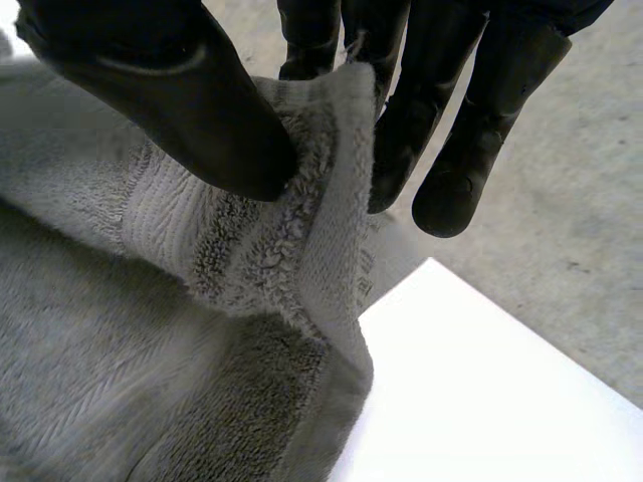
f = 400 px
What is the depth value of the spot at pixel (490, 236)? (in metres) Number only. 0.57
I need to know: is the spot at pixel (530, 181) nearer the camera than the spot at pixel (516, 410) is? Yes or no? no
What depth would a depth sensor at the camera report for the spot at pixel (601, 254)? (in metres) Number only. 0.51
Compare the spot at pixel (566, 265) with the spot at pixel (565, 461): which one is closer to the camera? spot at pixel (565, 461)
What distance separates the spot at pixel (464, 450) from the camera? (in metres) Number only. 0.28
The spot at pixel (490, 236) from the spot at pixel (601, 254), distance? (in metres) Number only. 0.14
